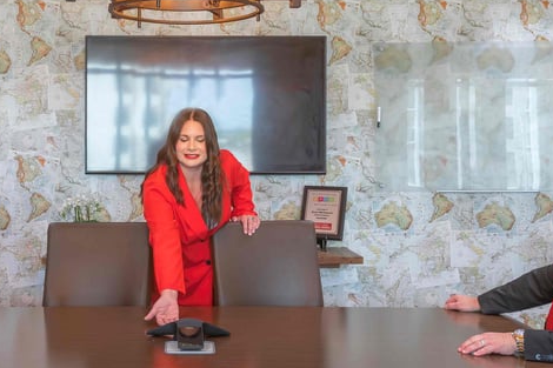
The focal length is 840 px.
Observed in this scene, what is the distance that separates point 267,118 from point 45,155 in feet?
4.13

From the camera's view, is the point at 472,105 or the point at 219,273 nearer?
the point at 219,273

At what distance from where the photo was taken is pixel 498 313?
2.78m

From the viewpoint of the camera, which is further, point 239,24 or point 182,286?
point 239,24

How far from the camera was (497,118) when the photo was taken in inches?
193

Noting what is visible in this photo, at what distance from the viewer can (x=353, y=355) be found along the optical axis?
2117mm

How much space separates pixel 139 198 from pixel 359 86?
1381 mm

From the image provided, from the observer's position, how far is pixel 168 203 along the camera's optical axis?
2972mm

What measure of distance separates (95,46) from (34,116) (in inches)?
20.6

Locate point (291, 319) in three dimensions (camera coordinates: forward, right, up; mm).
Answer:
(2583, 38, -405)

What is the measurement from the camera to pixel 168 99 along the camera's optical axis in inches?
183

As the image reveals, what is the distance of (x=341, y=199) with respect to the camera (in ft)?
15.1

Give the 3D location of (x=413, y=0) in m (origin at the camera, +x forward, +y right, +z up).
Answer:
(4.80, 0.75, 1.03)

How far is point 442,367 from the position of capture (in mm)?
2033

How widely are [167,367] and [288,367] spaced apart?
277 mm

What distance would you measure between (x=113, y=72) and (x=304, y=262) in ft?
6.70

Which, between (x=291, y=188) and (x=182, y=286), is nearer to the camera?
(x=182, y=286)

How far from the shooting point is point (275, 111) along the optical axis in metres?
4.71

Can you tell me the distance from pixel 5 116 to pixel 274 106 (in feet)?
4.93

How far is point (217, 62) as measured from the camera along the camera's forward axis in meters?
4.66

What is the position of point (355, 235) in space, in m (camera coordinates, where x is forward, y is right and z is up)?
(4.80, 0.43, -0.28)
